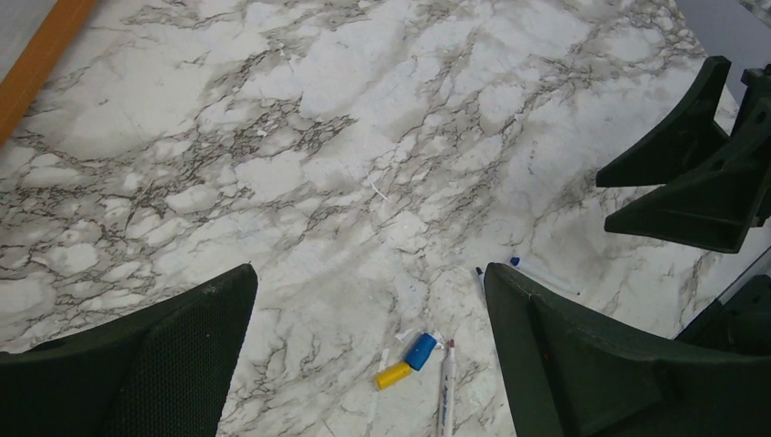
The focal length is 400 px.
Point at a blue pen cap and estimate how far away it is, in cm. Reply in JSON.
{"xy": [415, 359], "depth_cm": 34.0}
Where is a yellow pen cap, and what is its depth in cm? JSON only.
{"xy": [395, 373], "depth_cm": 33.5}
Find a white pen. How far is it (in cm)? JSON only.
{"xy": [448, 366], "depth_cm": 35.4}
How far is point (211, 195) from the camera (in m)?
0.333
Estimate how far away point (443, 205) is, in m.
0.395
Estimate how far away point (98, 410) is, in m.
0.067
